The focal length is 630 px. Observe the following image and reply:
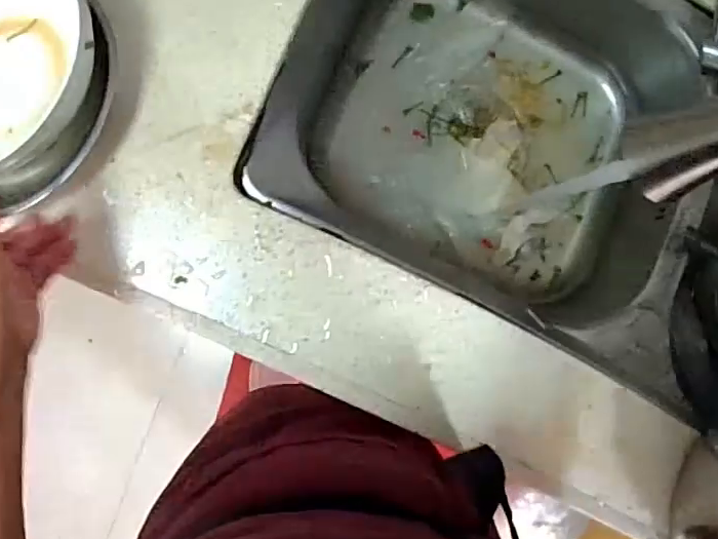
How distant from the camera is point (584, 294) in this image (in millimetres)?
677

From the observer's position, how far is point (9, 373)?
34.1 centimetres

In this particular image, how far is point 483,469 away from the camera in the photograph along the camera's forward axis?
0.39 m

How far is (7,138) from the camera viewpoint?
0.46 meters

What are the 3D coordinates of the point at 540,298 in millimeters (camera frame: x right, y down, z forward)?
(194, 24, 653)

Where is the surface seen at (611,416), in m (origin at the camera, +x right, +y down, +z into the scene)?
(0.219, 0.112, 0.496)

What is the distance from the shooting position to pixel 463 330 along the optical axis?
0.49 metres

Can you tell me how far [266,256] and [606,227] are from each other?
415 millimetres

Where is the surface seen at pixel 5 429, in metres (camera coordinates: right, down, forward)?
(-0.213, 0.092, 0.328)

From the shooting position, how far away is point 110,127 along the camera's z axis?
47.5 cm

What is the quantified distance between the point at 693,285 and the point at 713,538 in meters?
0.27

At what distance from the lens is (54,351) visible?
1.23 m

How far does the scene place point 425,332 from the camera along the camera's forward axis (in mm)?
494

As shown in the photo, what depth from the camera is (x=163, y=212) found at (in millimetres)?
481
